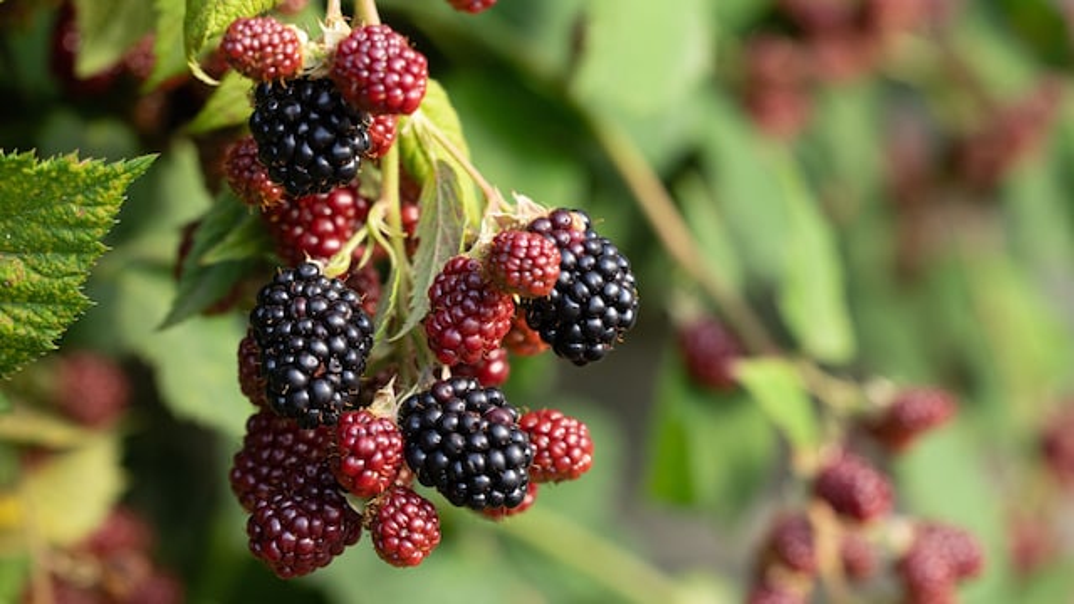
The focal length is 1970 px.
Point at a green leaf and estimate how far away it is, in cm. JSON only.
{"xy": [813, 279], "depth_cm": 48.6}
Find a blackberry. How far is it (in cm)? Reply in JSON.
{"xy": [311, 344], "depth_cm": 28.2}
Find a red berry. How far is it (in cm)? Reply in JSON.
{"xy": [302, 531], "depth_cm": 28.8}
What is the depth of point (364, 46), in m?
0.280
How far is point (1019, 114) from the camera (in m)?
0.638
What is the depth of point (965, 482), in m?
0.567
